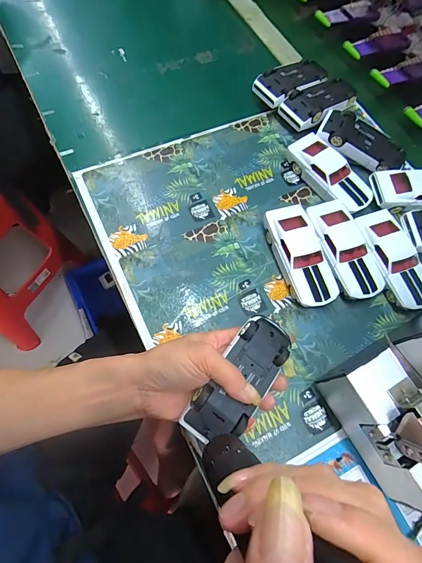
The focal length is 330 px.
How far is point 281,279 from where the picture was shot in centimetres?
40.4

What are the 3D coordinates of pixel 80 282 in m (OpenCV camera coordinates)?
(-0.445, 0.003, 1.114)

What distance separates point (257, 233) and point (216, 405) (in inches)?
8.91

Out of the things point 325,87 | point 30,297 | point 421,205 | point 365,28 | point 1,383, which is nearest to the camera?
point 1,383

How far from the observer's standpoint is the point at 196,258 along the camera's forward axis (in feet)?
1.337

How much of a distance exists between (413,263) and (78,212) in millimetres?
996

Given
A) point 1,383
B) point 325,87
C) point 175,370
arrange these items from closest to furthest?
point 175,370, point 1,383, point 325,87

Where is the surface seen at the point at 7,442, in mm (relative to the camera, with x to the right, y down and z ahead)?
(-187, 148, 301)

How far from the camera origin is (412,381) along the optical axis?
0.926ft

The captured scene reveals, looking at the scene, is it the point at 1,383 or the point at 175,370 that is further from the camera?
the point at 1,383

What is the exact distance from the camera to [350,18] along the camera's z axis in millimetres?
578

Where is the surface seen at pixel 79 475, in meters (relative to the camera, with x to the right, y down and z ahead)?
(-0.175, 0.259, 0.436)

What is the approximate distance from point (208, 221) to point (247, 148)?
138 mm

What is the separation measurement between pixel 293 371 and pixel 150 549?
1.048ft

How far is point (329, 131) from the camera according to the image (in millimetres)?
450

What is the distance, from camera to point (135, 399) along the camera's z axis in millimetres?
289

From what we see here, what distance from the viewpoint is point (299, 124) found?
46.5cm

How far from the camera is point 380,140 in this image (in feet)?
1.492

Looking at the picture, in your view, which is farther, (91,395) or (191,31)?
(191,31)

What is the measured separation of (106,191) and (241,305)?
0.234 meters

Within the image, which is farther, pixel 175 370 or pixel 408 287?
pixel 408 287

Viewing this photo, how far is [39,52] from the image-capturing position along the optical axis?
0.530 meters

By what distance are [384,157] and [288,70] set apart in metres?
0.198
